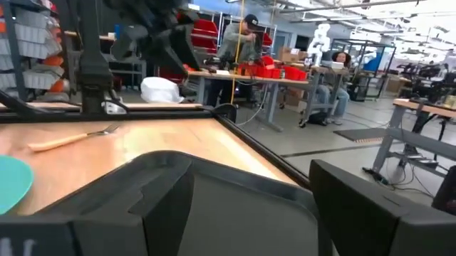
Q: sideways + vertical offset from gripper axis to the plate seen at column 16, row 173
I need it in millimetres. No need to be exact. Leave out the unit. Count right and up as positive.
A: -325, -125
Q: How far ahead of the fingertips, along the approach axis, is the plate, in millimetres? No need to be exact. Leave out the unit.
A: 198
